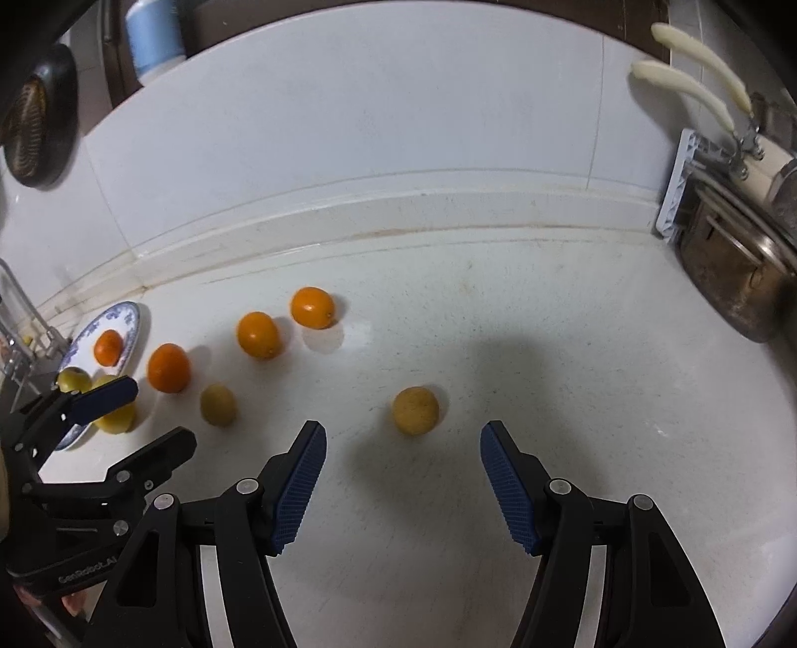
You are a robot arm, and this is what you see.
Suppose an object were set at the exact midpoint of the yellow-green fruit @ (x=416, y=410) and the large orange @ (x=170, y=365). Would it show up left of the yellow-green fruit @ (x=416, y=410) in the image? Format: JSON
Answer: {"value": "yes"}
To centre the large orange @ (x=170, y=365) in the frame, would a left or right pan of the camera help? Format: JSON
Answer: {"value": "left"}
